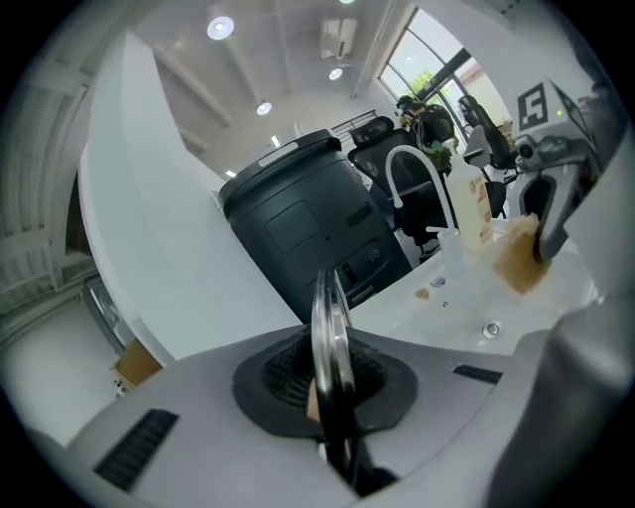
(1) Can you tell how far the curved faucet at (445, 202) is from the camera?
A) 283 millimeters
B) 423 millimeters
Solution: A
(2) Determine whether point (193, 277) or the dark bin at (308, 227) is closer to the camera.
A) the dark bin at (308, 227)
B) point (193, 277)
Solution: B
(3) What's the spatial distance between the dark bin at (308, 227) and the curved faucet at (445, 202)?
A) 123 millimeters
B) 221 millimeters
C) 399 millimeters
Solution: C
